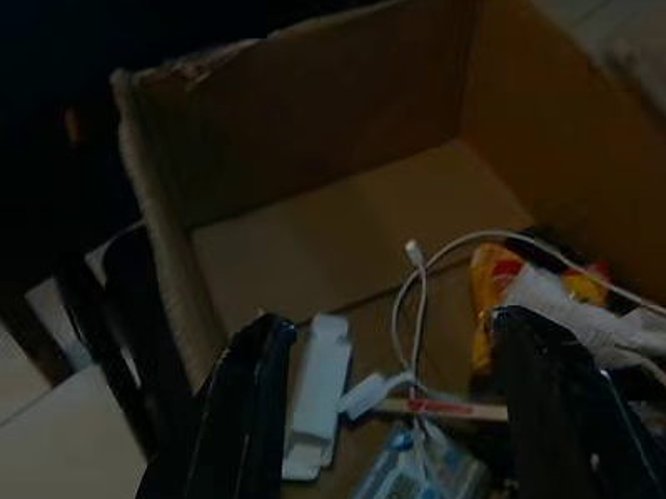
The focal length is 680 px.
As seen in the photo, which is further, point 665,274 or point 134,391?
point 134,391

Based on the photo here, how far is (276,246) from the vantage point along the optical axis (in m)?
0.577

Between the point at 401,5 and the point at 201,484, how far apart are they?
1.617 feet

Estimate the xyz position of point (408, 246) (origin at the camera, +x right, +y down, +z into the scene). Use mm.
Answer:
(61, -3, 555)

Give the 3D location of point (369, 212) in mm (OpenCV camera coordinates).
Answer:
(32, -32, 592)

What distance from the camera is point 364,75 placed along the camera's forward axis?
545mm

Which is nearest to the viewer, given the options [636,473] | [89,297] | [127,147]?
[636,473]

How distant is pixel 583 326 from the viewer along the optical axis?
16.78 inches

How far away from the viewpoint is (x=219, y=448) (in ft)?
0.253

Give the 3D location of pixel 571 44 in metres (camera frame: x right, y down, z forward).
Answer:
(0.162, -0.139, 0.461)

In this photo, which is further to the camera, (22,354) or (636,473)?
(22,354)

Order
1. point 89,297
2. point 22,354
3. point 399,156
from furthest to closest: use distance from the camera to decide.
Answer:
1. point 22,354
2. point 399,156
3. point 89,297

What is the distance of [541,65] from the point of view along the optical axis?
1.633ft

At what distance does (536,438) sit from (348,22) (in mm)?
457

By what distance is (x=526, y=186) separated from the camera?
564 mm

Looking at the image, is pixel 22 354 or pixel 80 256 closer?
pixel 80 256

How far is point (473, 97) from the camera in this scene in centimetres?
59.9

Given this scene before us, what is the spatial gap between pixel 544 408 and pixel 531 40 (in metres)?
0.461

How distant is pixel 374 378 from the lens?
470 mm

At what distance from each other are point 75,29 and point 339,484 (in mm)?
347

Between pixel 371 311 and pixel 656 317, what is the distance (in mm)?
200

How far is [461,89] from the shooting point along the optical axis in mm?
601

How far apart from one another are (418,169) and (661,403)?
295mm
